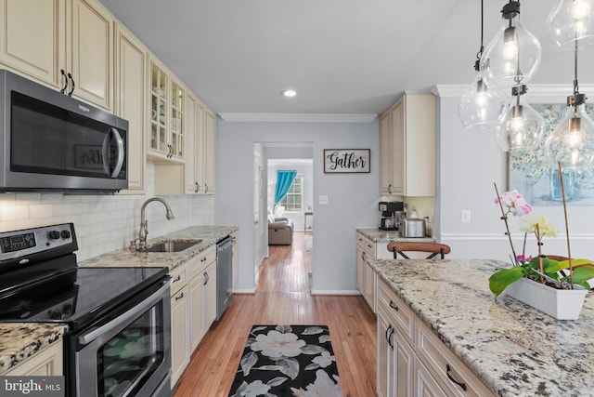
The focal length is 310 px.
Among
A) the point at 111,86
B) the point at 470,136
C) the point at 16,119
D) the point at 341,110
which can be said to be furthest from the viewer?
the point at 341,110

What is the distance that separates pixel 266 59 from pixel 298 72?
363 mm

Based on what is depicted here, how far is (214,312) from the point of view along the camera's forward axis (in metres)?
2.97

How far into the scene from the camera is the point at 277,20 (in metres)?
1.86

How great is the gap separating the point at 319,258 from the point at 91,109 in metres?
3.17

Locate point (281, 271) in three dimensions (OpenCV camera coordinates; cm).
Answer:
(-26, 125, 531)

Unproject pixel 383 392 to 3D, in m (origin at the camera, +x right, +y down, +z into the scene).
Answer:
(0.50, 1.12, 1.80)

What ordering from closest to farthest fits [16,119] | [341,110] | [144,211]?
[16,119] → [144,211] → [341,110]

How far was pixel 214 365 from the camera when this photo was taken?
8.01ft

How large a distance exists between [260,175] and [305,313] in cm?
264

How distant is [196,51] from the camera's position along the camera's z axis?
2.27 m

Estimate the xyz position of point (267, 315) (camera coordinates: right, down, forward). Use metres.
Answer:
(-0.32, 1.29, 3.43)

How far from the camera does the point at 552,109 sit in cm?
304

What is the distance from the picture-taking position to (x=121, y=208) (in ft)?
7.89

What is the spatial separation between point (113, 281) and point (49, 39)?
1.13 metres

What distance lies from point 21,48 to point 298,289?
3.82 m

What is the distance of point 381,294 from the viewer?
71.1 inches

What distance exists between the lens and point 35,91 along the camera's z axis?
1200 mm

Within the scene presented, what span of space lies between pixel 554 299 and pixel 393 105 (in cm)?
287

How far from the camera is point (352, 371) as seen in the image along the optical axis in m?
2.36

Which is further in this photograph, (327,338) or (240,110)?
(240,110)

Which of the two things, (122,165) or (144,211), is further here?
(144,211)

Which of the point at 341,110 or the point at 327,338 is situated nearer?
the point at 327,338
